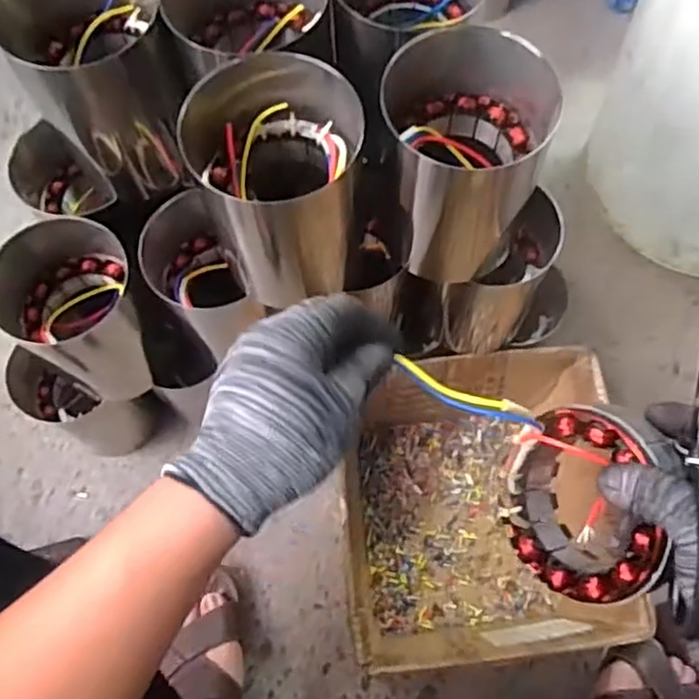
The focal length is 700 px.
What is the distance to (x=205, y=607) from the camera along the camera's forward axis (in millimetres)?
769

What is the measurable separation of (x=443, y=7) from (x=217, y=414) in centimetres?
40.8

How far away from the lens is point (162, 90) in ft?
1.875

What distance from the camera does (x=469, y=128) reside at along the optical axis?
0.559m

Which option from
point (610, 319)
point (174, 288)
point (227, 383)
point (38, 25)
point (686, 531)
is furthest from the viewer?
point (610, 319)

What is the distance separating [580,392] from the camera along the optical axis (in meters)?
0.754

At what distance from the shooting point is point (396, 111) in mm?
541

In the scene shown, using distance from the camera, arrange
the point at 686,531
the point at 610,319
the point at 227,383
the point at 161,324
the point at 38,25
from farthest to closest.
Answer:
1. the point at 610,319
2. the point at 161,324
3. the point at 38,25
4. the point at 227,383
5. the point at 686,531

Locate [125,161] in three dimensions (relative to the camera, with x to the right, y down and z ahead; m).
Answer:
(-0.197, -0.165, 0.625)

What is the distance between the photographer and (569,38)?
1075 millimetres

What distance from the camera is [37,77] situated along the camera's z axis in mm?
540

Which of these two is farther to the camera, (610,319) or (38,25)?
(610,319)

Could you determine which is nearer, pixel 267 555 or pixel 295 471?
pixel 295 471

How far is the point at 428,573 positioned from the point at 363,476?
0.442 feet

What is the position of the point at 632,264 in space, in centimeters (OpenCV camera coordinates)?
(38.5, -11.5, 93.6)

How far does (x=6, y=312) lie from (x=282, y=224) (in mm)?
287

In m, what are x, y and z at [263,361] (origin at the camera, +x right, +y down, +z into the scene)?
(-0.046, 0.006, 0.378)

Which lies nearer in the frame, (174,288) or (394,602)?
(174,288)

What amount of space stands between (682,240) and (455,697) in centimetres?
60.5

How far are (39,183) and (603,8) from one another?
35.69 inches

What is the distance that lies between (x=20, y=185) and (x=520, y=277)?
0.481m

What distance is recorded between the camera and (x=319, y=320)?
0.385 metres

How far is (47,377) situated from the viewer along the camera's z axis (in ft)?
2.637
